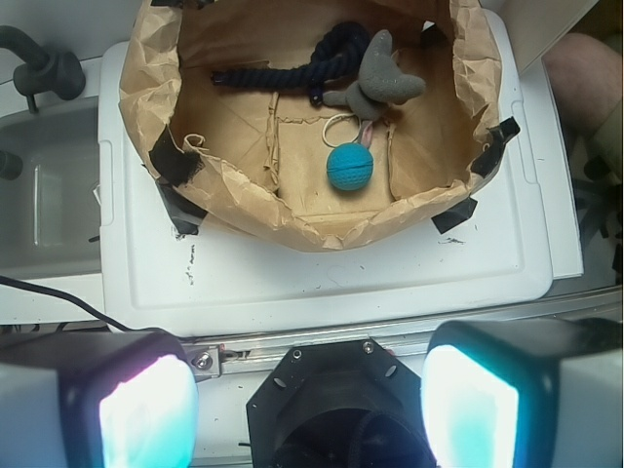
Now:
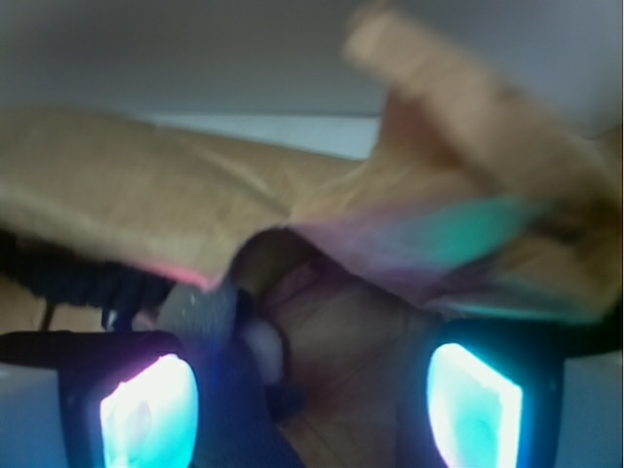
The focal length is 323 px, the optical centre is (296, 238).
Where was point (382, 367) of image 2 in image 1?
[432, 102]
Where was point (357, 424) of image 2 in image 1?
[426, 126]
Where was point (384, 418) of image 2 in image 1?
[437, 122]
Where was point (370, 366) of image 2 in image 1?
[427, 102]
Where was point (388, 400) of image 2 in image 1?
[437, 115]
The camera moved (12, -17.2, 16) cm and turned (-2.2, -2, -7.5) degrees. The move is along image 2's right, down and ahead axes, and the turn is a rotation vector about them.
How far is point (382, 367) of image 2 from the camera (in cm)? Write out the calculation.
In image 1: (432, 102)
Lens distortion: small
Corrected for the turn = (432, 102) rotated by (2.2, 2, 7.5) degrees = (466, 105)
Shift in y = 105 - 367 = -262 px
Pixels from centre = 105 - 238 = -133 px
Depth = (focal length * move down - pixels from centre * move ahead) / shift = (323 * (-17.2) - (-133) * 16) / (-262) = (-5555.6 - (-2128)) / (-262) = -3427.6 / (-262) = 13.1 cm
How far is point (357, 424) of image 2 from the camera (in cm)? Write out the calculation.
In image 1: (426, 126)
Lens distortion: small
Corrected for the turn = (426, 126) rotated by (2.2, 2, 7.5) degrees = (456, 129)
Shift in y = 129 - 424 = -295 px
Pixels from centre = 129 - 238 = -109 px
Depth = (focal length * move down - pixels from centre * move ahead) / shift = (323 * (-17.2) - (-109) * 16) / (-295) = (-5555.6 - (-1744)) / (-295) = -3811.6 / (-295) = 12.9 cm
